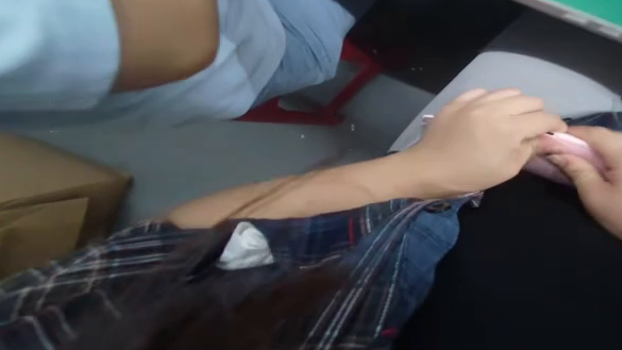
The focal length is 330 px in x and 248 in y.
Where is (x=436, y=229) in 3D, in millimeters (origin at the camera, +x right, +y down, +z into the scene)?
(57, 35, 154)

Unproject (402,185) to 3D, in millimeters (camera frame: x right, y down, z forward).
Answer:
(61, 11, 228)

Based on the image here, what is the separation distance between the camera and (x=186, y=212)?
310 millimetres

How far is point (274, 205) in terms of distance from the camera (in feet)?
0.897

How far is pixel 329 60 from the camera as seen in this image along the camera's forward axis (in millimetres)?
439

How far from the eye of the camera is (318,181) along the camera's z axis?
0.913ft

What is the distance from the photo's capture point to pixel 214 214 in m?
0.295

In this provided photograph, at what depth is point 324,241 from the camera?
0.182 meters

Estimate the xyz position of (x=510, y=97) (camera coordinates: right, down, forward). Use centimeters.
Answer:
(14.1, -7.1, 20.5)

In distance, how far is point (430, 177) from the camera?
0.713 feet

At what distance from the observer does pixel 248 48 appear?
375 mm

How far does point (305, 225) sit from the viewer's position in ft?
0.660
